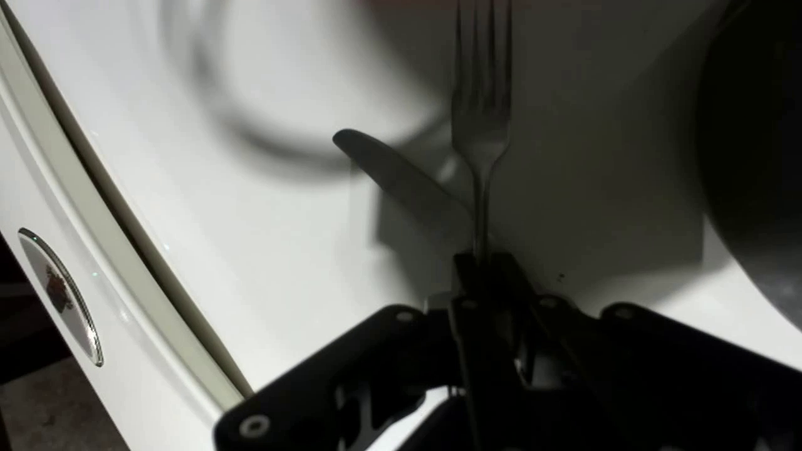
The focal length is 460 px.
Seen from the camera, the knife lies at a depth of 18.3 cm.
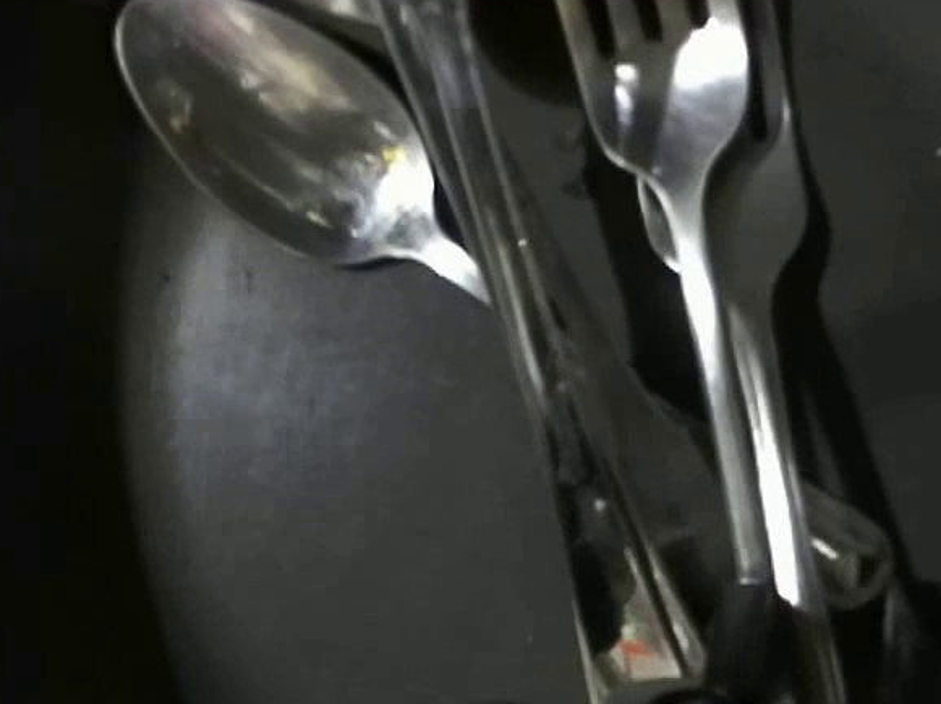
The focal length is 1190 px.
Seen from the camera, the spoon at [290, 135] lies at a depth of 17.2 cm.
